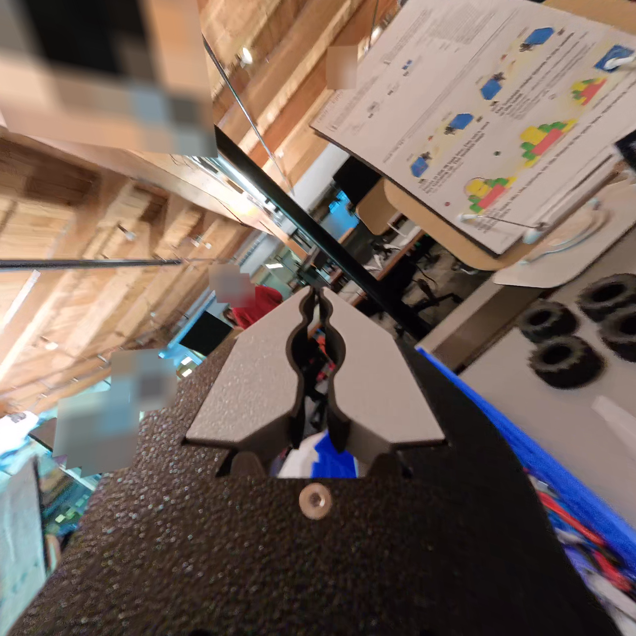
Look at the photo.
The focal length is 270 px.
In terms of depth, which comes first from the camera: pixel [362, 249] or pixel [625, 443]?
pixel [625, 443]
Work out which of pixel [191, 181] and pixel [249, 175] is closer to the camera.
pixel [249, 175]
Give me the range from the camera to pixel [547, 119].
0.344 m
what's the real distance pixel [249, 175] to pixel [547, 119]
0.638 m
